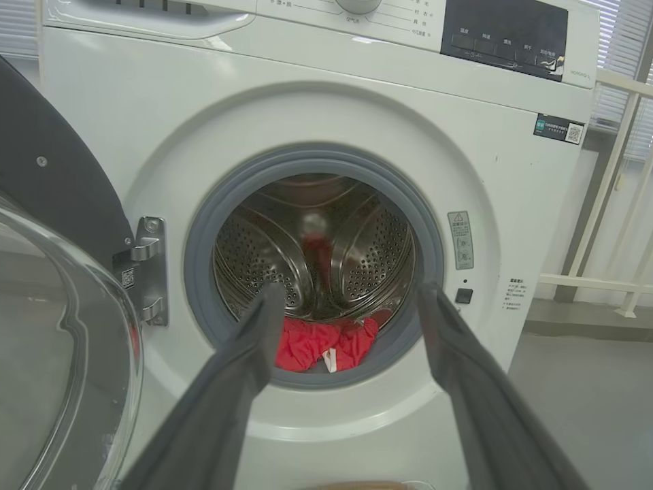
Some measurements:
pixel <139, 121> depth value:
0.336 metres
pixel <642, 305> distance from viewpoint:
1.477 metres
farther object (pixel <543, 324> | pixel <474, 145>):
pixel <543, 324>
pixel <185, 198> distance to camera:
0.377 metres
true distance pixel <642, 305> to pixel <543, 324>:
0.710 metres
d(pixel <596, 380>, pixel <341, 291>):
0.933 metres
